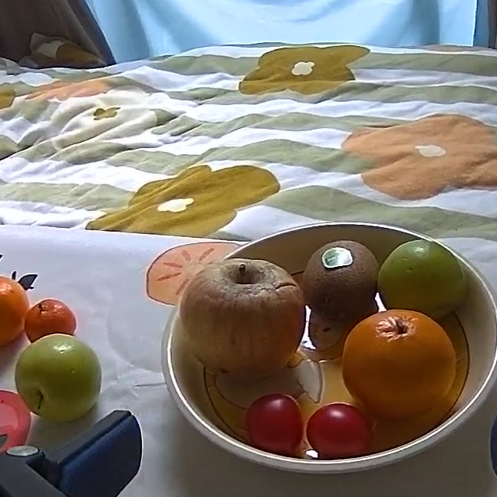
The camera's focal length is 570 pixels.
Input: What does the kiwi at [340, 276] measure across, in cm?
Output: Best guess: 4.6 cm.
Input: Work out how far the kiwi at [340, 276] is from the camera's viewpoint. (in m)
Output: Its depth is about 0.352 m.
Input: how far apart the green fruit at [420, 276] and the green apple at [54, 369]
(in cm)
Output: approx 22.4 cm
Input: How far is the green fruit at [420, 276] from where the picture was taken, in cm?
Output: It's 33.5 cm away.
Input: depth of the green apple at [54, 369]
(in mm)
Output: It's roughly 313 mm from the lens.
